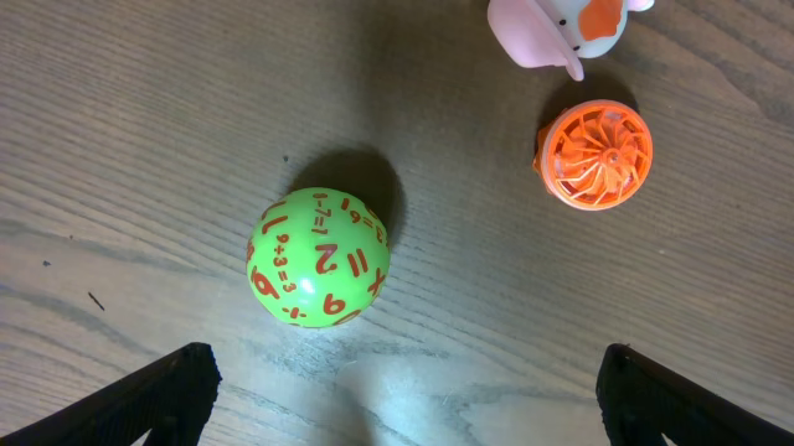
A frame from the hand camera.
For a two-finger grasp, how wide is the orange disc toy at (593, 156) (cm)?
roughly 5.2 cm
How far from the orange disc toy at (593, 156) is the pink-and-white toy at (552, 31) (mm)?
roughly 60 mm
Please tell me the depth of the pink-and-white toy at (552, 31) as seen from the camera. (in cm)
roughly 16.1 cm
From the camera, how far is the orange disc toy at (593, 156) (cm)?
roughly 18.6 cm
